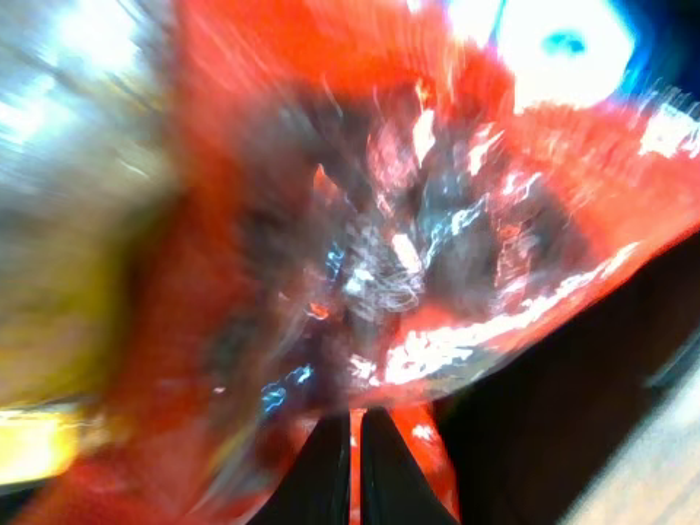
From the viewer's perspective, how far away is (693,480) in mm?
203

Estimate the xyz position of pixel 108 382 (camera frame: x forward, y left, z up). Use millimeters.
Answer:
(113, 58, -29)

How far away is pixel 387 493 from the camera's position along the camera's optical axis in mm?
61

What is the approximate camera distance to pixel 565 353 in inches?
4.74

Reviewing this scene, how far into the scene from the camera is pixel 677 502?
20.5 cm

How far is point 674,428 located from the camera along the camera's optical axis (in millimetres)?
194

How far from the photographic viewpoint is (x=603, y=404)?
0.105 m

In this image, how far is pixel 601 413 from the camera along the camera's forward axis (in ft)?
0.341

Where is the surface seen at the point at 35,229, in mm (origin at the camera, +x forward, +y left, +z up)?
(106, 70, 7)

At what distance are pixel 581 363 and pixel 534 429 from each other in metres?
0.021

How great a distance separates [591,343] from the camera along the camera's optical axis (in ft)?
0.376

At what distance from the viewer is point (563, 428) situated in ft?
0.366

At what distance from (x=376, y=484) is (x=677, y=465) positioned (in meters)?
0.201

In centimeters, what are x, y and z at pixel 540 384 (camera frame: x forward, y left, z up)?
(12.4, -5.0, -3.2)

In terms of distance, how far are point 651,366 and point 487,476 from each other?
0.175 feet
